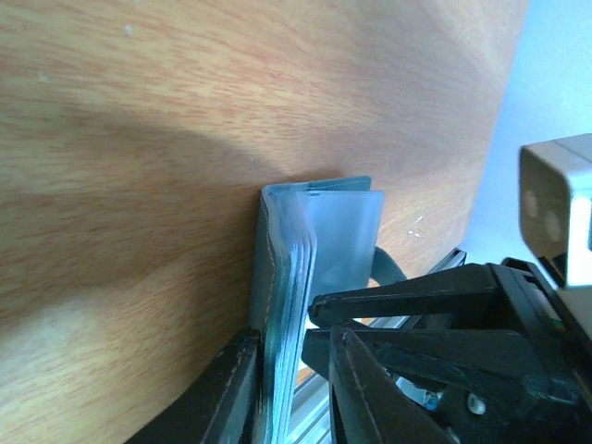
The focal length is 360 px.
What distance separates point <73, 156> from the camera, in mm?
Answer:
86
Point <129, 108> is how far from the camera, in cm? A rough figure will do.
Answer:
9
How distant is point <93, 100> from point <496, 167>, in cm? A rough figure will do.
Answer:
72
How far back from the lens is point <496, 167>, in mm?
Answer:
666
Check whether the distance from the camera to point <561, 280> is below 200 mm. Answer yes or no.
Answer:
Yes
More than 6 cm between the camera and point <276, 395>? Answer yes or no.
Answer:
Yes
